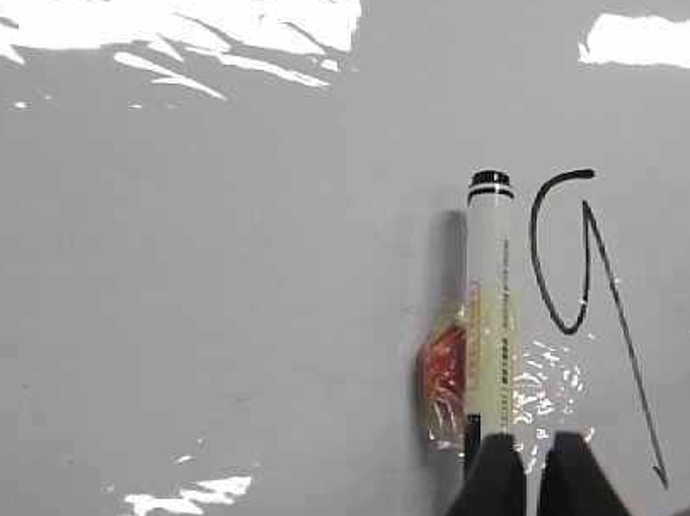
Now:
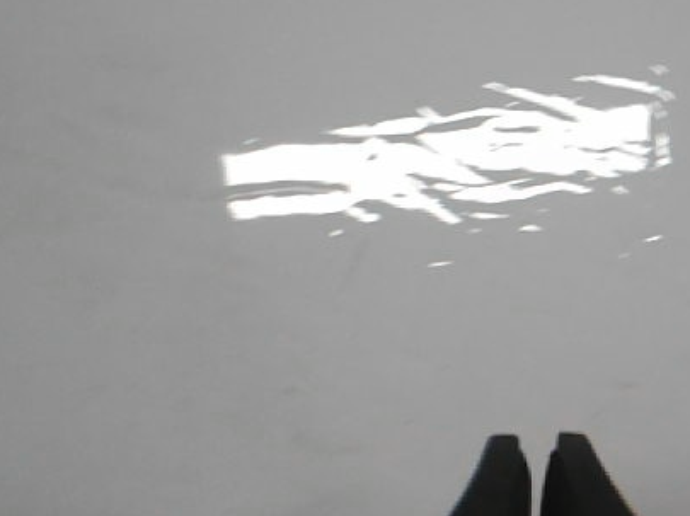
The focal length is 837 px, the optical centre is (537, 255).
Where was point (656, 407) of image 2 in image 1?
[270, 417]
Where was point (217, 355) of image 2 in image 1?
out of view
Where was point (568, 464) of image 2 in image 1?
on the gripper
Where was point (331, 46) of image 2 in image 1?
out of view
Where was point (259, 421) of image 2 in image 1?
out of view
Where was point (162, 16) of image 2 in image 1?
out of view
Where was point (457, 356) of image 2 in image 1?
[44, 366]
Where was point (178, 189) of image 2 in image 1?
out of view
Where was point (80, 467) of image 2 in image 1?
out of view
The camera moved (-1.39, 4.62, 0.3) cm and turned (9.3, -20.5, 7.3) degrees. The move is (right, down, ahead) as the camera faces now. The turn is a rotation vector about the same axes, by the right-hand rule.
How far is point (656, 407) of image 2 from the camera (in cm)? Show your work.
In image 1: (270, 417)
Lens distortion: small
Corrected for the turn = (270, 417) rotated by (-9.3, 20.5, -7.3) degrees = (604, 569)
Parallax in y = 569 - 407 = 162 px
Pixels from centre = 569 - 255 = 314 px
Depth = (focal length × move down - pixels from centre × move ahead) / parallax = (837 × 4.62 - 314 × 0.3) / 162 = (3866.94 - 94.2) / 162 = 3772.74 / 162 = 23.3 cm
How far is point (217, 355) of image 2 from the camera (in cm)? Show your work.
In image 1: out of view, so can't triangulate
Depth ≈ 20.9 cm
